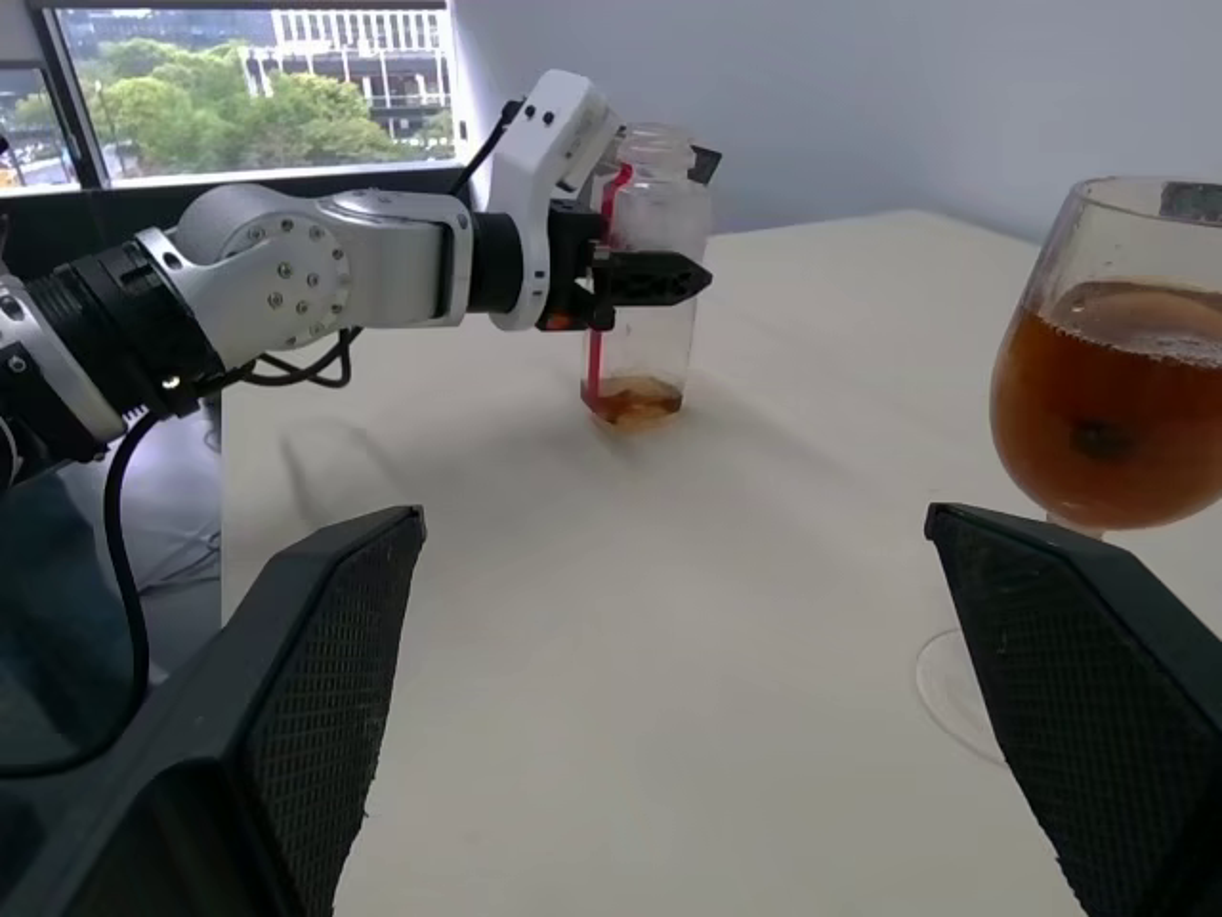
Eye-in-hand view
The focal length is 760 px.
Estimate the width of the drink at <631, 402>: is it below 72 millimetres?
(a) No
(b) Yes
b
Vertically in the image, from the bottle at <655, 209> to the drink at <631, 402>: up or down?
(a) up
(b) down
b
